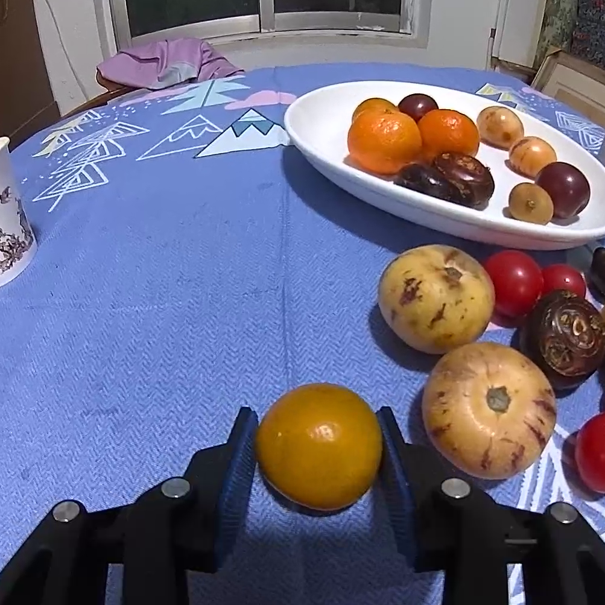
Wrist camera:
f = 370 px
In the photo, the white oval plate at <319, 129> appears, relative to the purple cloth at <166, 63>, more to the right.
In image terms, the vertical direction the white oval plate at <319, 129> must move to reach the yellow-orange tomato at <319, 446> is down.
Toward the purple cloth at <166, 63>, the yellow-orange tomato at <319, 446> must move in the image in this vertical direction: up.
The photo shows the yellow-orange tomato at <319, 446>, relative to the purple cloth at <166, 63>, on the right.
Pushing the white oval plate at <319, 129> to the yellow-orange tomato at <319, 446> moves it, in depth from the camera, closer
